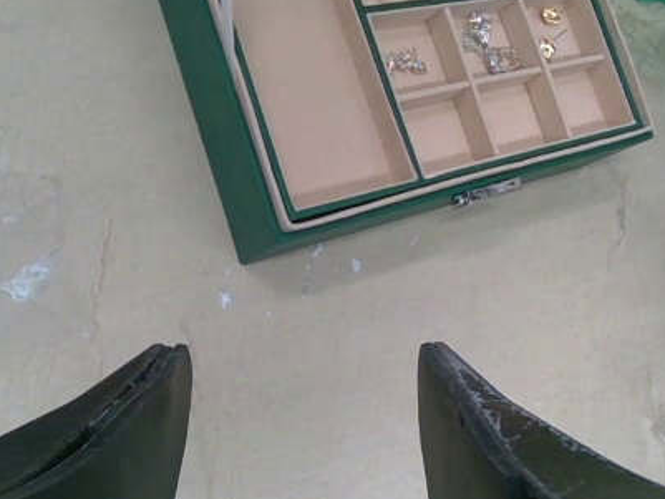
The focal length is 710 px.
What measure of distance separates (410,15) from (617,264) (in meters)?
0.20

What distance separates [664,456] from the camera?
0.42 meters

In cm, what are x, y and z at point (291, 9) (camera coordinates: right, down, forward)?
(-1.9, -11.3, 33.3)

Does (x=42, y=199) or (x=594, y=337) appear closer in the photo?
(x=42, y=199)

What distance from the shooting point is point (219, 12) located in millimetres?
296

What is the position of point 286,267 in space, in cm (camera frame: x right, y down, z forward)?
(-2.3, 0.9, 35.4)

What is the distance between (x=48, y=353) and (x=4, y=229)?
0.06m

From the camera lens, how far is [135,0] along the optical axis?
0.35m

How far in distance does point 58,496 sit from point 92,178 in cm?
26.8

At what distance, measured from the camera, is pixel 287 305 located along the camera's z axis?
0.35 m

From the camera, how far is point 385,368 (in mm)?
365

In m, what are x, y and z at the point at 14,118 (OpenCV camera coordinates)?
(-0.143, -0.059, 0.319)

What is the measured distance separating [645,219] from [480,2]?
18.7cm

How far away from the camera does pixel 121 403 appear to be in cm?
10.4

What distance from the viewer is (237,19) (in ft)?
1.06

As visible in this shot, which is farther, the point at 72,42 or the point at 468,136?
the point at 468,136

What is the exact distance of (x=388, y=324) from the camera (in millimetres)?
370

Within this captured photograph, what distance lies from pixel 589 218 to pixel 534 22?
12.4 centimetres

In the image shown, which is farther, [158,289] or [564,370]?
[564,370]

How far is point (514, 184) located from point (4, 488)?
30.9 cm

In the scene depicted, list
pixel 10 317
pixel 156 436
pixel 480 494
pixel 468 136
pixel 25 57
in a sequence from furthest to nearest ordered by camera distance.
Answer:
1. pixel 468 136
2. pixel 25 57
3. pixel 10 317
4. pixel 156 436
5. pixel 480 494

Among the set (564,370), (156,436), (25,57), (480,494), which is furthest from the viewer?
(564,370)

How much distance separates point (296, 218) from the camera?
0.969 feet
